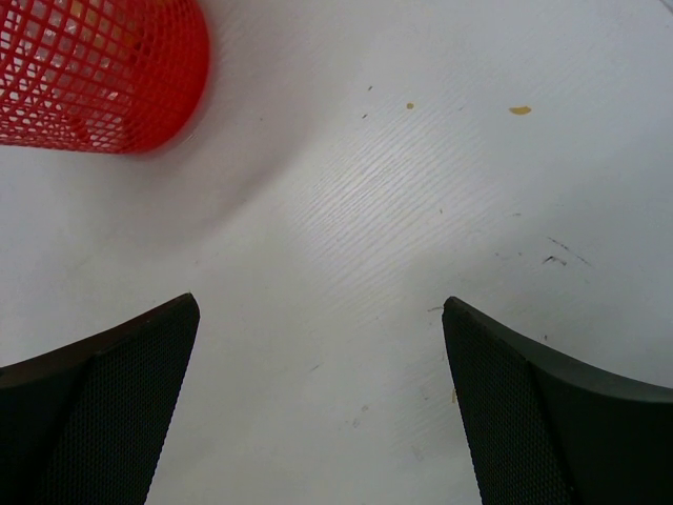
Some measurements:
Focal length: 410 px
(1) camera to the surface at (x=239, y=94) longer than camera to the surface at (x=94, y=94)? Return JSON.
Solution: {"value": true}
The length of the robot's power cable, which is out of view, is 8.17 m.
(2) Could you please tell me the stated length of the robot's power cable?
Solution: 8.17 m
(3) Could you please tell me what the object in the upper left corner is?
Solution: A red mesh basket
(4) Depth of the bin at (x=96, y=74) from the viewer, in cm? Return JSON.
Solution: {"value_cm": 27.5}
(5) Nearer to camera: the surface at (x=389, y=150), or the surface at (x=163, y=215)? Return JSON.
Solution: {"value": "surface at (x=389, y=150)"}
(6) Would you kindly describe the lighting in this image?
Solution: Soft and somewhat dim, with faint shadows
(7) Give the depth of the surface at (x=599, y=63) relative to the camera. (Unit: cm) Return JSON.
Solution: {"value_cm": 27.0}
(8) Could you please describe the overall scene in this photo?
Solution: A worn, whitish surface with scratches, dark marks and a few yellowish-brown spots fills most of the view. Part of a red mesh basket is visible in one corner, and two dark gripper fingers reach in from the lower edges.
